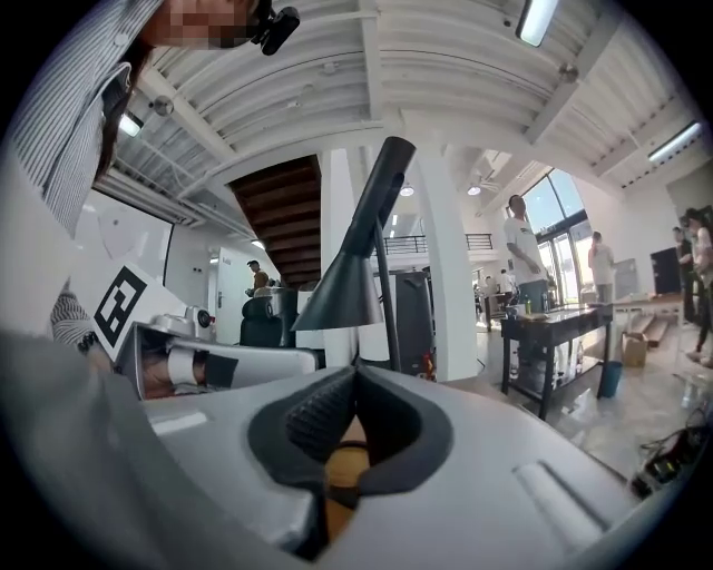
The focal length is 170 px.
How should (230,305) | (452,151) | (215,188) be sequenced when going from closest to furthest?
(215,188) → (230,305) → (452,151)

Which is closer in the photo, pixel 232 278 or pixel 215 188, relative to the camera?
pixel 215 188

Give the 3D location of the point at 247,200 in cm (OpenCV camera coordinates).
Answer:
(-159.5, -122.2, 207.6)

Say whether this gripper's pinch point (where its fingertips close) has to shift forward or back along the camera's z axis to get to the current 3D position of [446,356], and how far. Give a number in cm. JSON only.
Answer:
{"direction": "forward", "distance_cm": 84.7}

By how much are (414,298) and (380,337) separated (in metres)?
0.462

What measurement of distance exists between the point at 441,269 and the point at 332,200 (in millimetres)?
1105

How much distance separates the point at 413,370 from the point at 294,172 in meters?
2.504

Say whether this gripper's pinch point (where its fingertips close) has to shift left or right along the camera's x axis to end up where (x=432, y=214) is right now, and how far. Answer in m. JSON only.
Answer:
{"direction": "right", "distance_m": 0.526}

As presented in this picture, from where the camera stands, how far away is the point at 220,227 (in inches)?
114.38

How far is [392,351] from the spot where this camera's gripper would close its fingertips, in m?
0.081

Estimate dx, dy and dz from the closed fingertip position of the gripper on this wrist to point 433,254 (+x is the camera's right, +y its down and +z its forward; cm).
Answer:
(54.6, -25.9, 99.3)

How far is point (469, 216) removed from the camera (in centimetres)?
626.1

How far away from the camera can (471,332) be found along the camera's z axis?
3.017 ft

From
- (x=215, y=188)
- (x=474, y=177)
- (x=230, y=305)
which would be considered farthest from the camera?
(x=474, y=177)

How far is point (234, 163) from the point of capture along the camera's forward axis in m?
1.403

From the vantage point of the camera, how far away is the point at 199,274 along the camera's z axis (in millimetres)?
2519

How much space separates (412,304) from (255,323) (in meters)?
1.253

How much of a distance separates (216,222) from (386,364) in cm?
352.6

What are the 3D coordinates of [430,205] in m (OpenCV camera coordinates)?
(0.513, -0.544, 1.047)

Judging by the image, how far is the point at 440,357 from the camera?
105.4 cm

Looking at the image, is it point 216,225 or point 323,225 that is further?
point 216,225

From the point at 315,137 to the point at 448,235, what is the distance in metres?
1.529

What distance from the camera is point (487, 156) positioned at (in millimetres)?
3858

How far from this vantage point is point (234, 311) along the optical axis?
125.91 inches

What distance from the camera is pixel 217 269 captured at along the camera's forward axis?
284.2cm

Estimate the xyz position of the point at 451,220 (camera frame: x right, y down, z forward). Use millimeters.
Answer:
(648, -428, 1015)

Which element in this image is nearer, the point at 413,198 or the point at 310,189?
the point at 310,189
